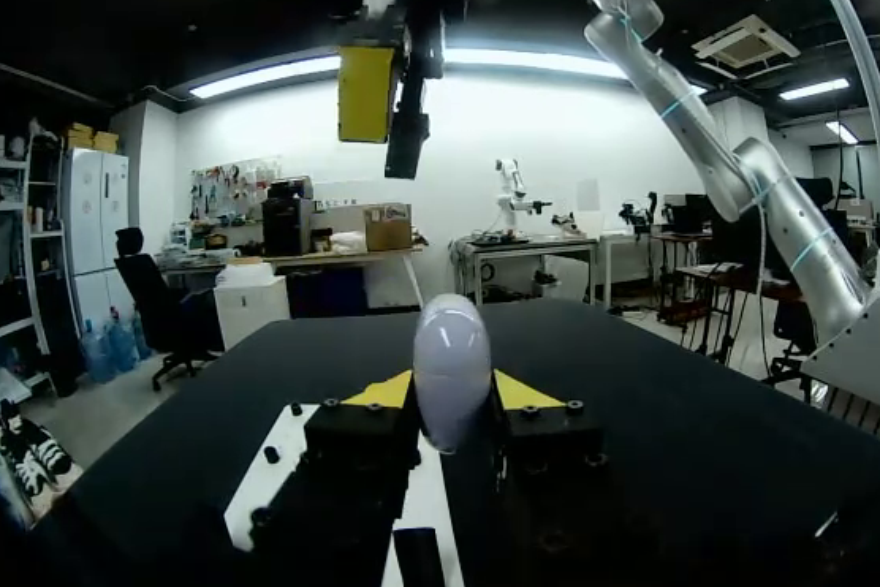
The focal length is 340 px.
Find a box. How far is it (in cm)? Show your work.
Location: (388, 220)
Endpoints: (366, 228), (411, 225)
Size in the image = sqrt((411 - 366)^2 + (228 - 225)^2) = 45 px
Physical size ≈ 33.2 cm
Distance from the camera = focal length * physical size / size in the image = 340 * 33.2 / 45 = 250.8 cm
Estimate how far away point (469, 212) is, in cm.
311.7
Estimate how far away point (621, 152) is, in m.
3.267
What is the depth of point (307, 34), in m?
2.556
